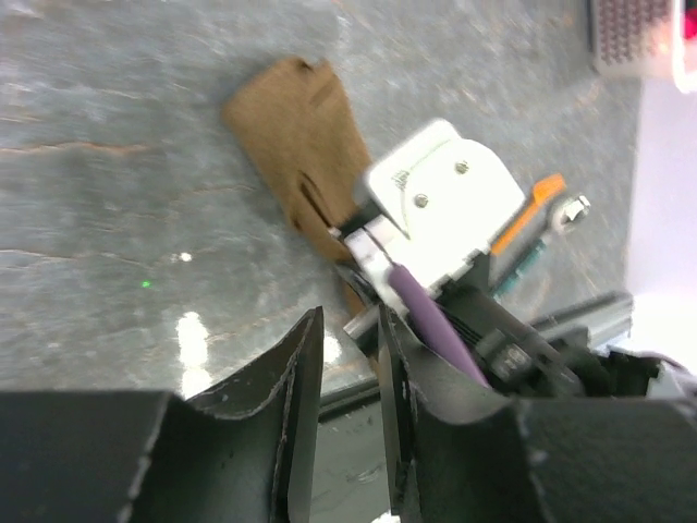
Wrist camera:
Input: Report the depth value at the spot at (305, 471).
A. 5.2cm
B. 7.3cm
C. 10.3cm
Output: C. 10.3cm
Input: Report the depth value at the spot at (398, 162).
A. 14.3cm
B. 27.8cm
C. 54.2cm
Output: A. 14.3cm
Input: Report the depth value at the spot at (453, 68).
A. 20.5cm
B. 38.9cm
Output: B. 38.9cm
